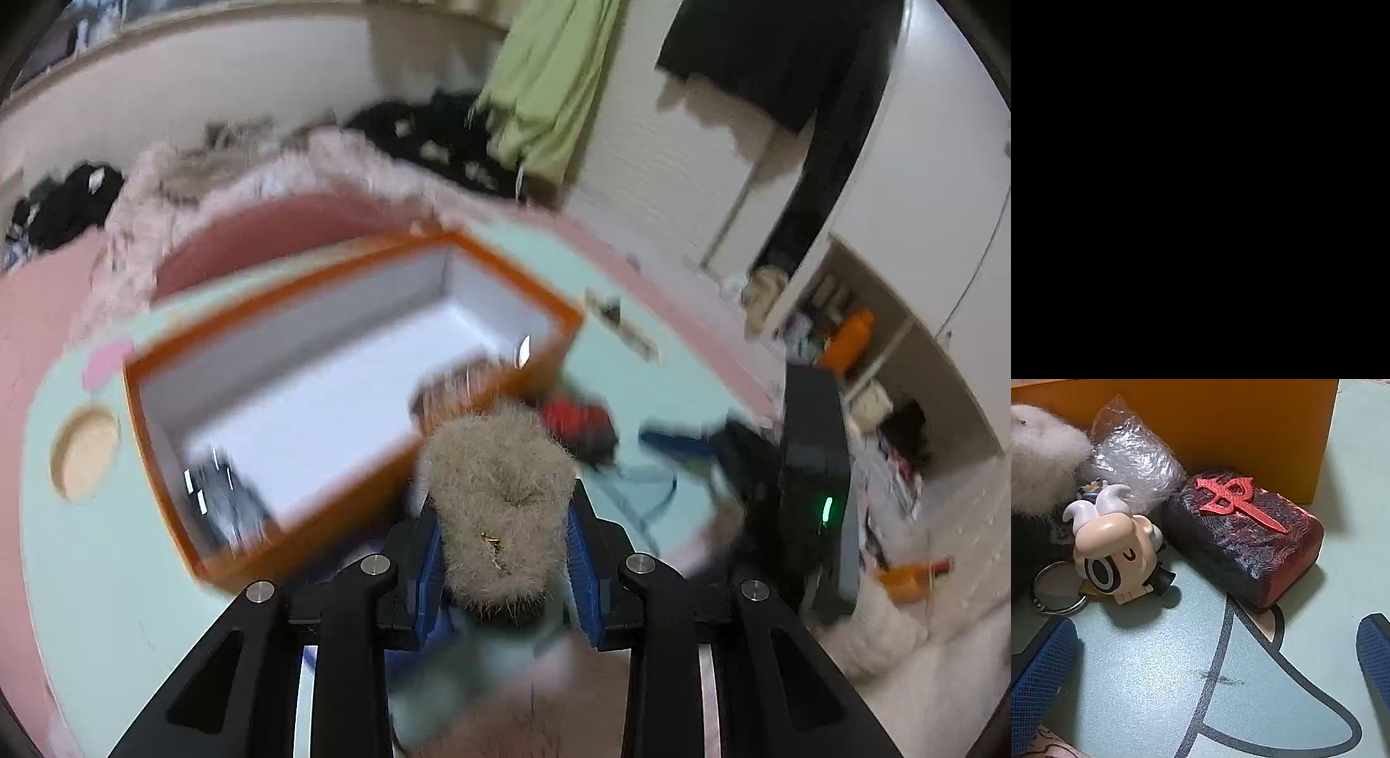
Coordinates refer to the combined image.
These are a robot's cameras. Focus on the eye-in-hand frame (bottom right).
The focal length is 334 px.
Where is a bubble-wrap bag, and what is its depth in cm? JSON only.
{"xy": [1131, 453], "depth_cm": 13.5}
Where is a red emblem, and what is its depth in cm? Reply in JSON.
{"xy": [1241, 502], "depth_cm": 12.9}
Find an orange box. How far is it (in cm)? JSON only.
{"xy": [1184, 410], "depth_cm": 13.6}
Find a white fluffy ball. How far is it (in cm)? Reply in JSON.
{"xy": [1028, 458], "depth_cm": 11.2}
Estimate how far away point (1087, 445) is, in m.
0.136
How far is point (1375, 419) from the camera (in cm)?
26.0
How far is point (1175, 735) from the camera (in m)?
0.097
